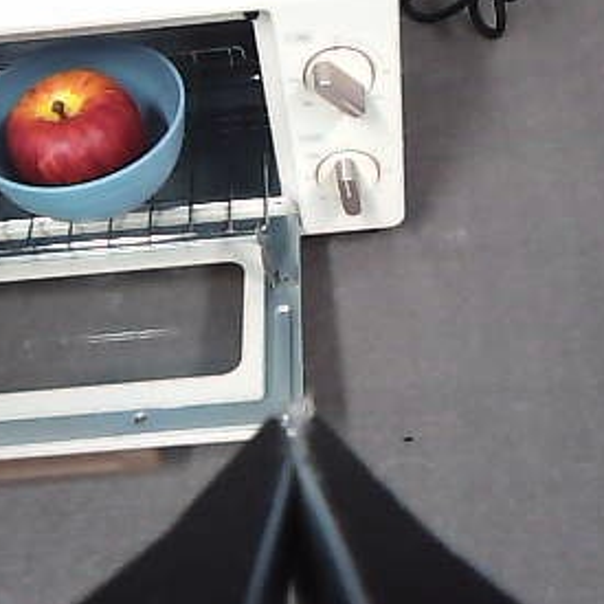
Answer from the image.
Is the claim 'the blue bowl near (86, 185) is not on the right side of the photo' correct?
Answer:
yes
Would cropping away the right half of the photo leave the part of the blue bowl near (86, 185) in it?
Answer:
yes
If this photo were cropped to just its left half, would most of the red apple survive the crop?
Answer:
yes
